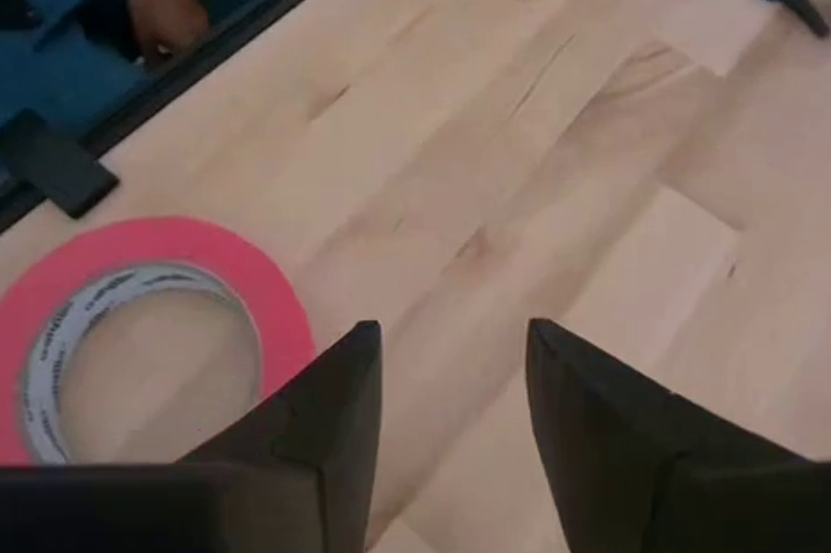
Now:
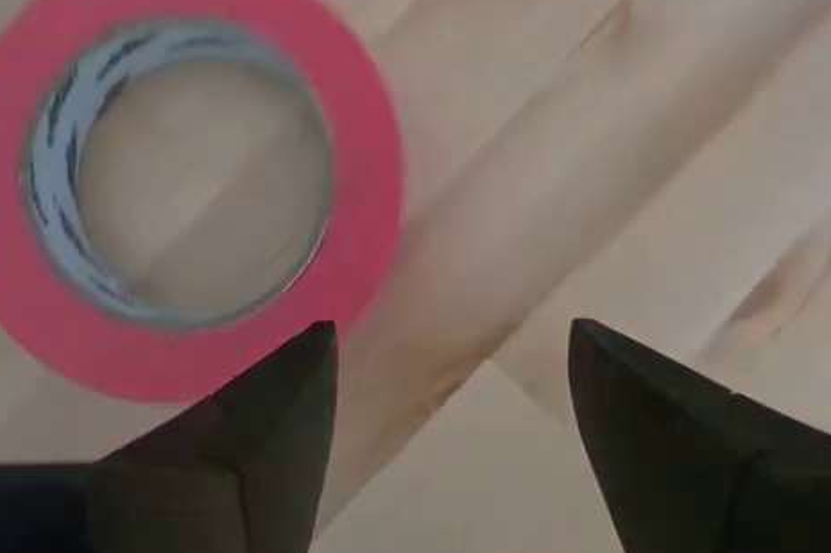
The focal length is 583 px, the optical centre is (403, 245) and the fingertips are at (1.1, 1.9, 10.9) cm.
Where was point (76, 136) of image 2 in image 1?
[63, 353]
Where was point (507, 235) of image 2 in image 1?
[405, 411]
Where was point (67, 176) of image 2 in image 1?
[52, 384]
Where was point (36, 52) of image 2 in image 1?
[43, 292]
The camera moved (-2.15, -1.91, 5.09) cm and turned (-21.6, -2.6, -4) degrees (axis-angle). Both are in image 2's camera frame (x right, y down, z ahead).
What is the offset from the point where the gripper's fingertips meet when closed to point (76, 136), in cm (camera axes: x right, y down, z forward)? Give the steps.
Same point in image 1: (63, 353)
Lens distortion: small, but there's too little parallax to triangulate reliably
Estimated depth ≈ 16.2 cm
Right of the camera = (x − centre x) × depth / focal length = (76 − 403) × 16.2 / 583 = -9.1 cm
Down from the camera = (y − centre y) × depth / focal length = (136 − 245) × 16.2 / 583 = -3.0 cm
From the fingertips = (right, down, depth) − fingertips = (-9.1, -3.0, 16.2) − (1.1, 1.9, 10.9) = (-10.2, -4.9, 5.3) cm
Between the fingers? no
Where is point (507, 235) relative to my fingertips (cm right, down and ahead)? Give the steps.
Same point in image 1: (405, 411)
Lens distortion: small
Without the rotation = (405, 411) rotated by (21.6, 2.6, 4) degrees = (428, 188)
Shift in x = 428 − 507 = -79 px
Pixels from centre = 428 − 403 = 25 px
Depth = (focal length × move right − pixels from centre × move ahead) / shift = (583 × (-2.15) − 25 × 5.09) / (-79) = (-1253.45 − 127.25) / (-79) = -1380.7 / (-79) = 17.5 cm
Right of the camera = (x − centre x) × depth / focal length = (507 − 403) × 17.5 / 583 = 3.1 cm
Down from the camera = (y − centre y) × depth / focal length = (235 − 245) × 17.5 / 583 = -0.3 cm
From the fingertips = (right, down, depth) − fingertips = (3.1, -0.3, 17.5) − (1.1, 1.9, 10.9) = (2.0, -2.2, 6.6) cm
Between the fingers? no
